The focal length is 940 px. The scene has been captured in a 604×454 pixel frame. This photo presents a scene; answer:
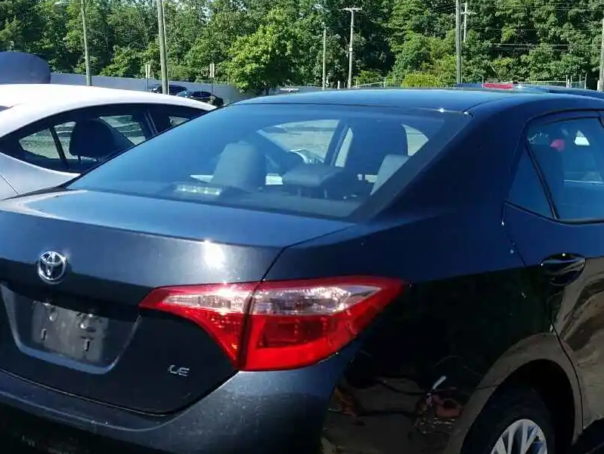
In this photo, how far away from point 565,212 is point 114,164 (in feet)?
5.60

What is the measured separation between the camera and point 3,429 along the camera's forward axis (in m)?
2.89

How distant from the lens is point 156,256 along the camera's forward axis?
2.62 metres

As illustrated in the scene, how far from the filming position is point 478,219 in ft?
9.82

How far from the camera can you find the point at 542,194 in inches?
132

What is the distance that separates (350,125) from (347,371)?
4.28ft

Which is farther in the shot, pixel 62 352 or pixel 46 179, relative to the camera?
pixel 46 179

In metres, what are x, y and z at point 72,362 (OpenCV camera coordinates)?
(-0.66, 0.39, 2.77)

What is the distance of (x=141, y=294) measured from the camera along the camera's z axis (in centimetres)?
259

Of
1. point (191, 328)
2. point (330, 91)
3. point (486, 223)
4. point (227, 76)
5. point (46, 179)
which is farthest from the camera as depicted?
point (227, 76)

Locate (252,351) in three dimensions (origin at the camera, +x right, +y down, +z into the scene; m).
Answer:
(-0.13, 0.33, 2.47)

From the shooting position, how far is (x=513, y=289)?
2976 millimetres

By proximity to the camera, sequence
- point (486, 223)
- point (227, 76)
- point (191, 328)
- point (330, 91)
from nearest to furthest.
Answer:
1. point (191, 328)
2. point (486, 223)
3. point (330, 91)
4. point (227, 76)

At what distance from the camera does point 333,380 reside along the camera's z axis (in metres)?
2.46

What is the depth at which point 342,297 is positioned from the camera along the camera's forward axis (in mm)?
2506

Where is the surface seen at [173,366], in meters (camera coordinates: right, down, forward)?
(-0.34, 0.38, 2.56)

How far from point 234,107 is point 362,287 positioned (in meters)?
1.75

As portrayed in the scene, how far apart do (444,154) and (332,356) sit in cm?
94

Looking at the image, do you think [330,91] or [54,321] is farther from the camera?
[330,91]

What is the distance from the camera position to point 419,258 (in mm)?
2709

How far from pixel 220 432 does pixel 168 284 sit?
418mm

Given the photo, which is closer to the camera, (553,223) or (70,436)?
(70,436)

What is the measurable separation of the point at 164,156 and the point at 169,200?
61 centimetres
